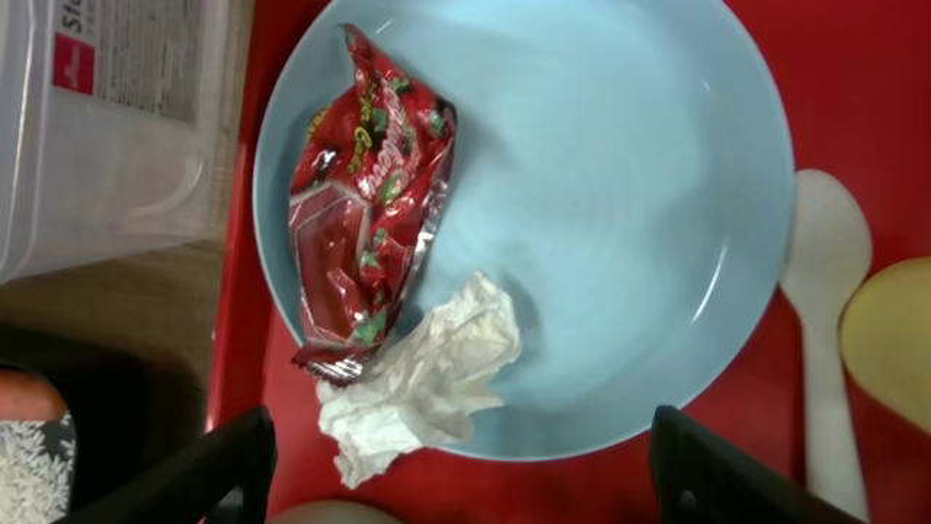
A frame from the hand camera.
The red serving tray at (845, 48) is, relative to the gripper in this image, on the right.
Carrying the red serving tray at (845, 48) to the tissue means a horizontal move to the left in the frame.
The way the red serving tray at (845, 48) must go, vertically in the frame, to land at the tissue is down.
